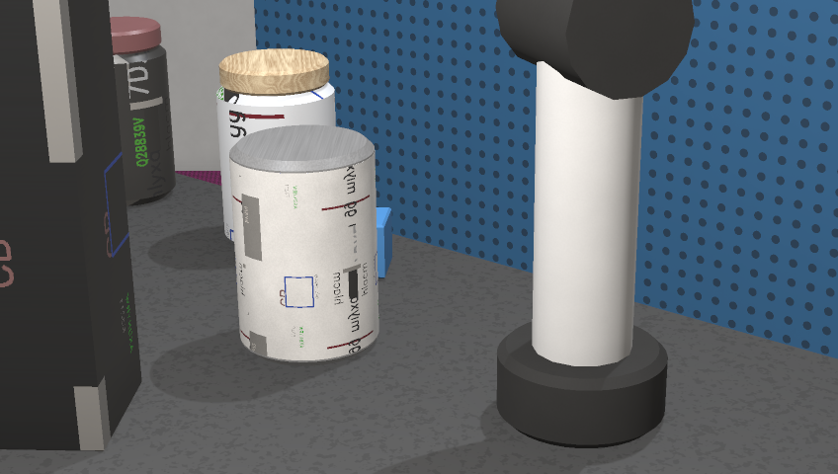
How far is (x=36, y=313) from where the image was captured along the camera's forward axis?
617 mm

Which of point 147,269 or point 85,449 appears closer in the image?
point 85,449

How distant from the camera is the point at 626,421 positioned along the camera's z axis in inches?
24.85

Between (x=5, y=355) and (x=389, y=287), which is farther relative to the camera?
(x=389, y=287)

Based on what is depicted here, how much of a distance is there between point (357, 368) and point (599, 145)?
0.19 m

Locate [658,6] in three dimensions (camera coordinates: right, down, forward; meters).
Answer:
(0.099, -0.095, 0.578)

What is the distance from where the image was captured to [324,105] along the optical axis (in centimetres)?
85.6

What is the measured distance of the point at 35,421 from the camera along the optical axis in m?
0.64

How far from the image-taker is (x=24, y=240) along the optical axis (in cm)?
60.5

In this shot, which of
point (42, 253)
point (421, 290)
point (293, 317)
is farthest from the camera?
point (421, 290)

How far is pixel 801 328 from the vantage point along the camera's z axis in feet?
3.25

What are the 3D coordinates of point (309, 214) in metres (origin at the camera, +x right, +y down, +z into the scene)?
(-0.054, -0.011, 0.690)

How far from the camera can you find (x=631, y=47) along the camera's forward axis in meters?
0.58

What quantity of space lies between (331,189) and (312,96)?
0.567 ft

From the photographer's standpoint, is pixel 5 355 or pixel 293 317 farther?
pixel 293 317

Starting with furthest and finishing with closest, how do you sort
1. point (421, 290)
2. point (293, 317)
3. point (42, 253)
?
1. point (421, 290)
2. point (293, 317)
3. point (42, 253)

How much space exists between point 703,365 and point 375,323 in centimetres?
17.1

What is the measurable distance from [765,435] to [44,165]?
344 mm

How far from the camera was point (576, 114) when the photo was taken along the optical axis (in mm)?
598

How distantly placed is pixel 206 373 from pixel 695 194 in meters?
0.44

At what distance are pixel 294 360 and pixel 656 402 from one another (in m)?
0.19

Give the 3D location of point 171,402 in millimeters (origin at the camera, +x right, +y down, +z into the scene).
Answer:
(-121, 81, 685)

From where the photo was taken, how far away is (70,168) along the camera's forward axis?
0.59 meters
